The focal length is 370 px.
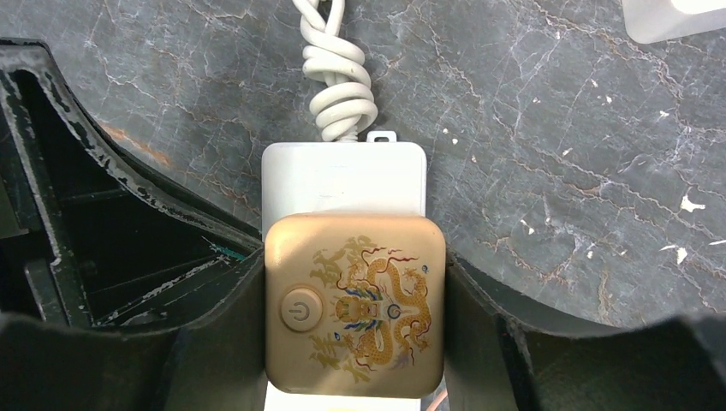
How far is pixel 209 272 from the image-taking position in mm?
143

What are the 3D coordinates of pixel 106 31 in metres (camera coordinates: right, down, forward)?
(-0.150, -0.104, 0.216)

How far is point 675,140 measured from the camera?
0.180 m

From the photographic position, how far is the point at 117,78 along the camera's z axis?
217mm

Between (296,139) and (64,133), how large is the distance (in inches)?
4.79

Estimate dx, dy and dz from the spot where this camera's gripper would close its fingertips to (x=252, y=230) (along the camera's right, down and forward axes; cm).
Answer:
(-5.4, -0.4, 4.0)

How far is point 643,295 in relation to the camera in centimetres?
18.5

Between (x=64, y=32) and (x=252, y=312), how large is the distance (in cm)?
23.1

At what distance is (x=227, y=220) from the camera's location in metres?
0.175

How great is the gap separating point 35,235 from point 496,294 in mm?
121

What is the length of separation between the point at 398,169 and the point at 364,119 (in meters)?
0.035

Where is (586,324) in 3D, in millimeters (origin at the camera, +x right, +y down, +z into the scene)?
(44, 23, 71)

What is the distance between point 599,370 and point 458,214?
14.8 cm

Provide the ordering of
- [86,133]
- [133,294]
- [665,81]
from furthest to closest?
[665,81], [133,294], [86,133]

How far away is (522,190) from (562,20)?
0.087 m

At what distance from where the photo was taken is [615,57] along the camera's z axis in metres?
0.181

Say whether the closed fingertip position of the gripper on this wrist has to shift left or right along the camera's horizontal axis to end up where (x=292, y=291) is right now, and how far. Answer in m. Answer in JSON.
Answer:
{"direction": "left", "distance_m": 0.019}

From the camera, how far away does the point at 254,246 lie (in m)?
0.155

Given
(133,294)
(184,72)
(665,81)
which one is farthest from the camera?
(184,72)

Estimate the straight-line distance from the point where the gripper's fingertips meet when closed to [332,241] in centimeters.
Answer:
3.9

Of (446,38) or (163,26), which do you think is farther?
(163,26)

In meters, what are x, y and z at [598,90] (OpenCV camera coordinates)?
(0.119, -0.058, 0.183)

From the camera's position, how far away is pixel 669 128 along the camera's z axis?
18.0 cm

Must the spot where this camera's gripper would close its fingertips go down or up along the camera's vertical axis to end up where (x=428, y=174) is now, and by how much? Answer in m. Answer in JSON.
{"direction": "up", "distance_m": 0.034}

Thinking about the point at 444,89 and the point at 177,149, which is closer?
the point at 444,89

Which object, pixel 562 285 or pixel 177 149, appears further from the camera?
pixel 177 149

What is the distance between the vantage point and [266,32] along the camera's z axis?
204 millimetres
